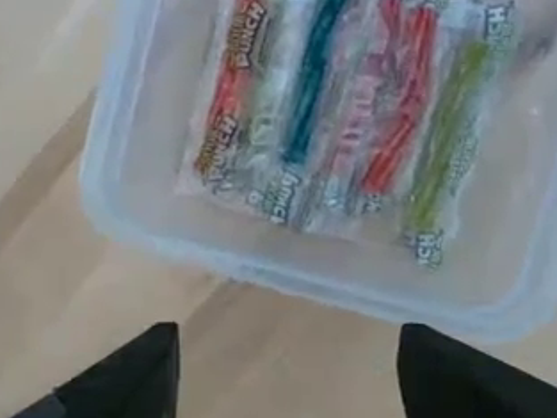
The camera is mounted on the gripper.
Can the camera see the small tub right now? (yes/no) Yes.
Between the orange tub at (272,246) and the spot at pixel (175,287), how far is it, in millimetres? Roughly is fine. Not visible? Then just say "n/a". n/a
